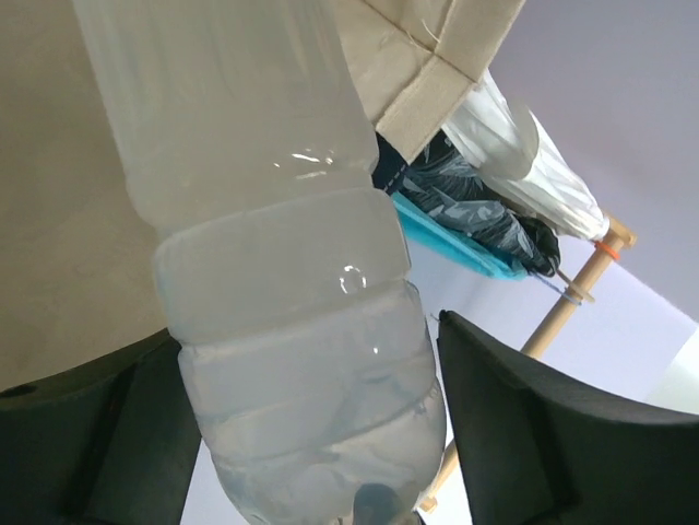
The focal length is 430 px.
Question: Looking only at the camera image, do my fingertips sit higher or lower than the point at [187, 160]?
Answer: Lower.

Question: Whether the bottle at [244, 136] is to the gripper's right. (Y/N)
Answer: N

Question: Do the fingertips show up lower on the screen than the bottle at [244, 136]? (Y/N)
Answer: Y.

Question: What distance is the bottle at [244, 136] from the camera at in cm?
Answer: 9.4 centimeters.

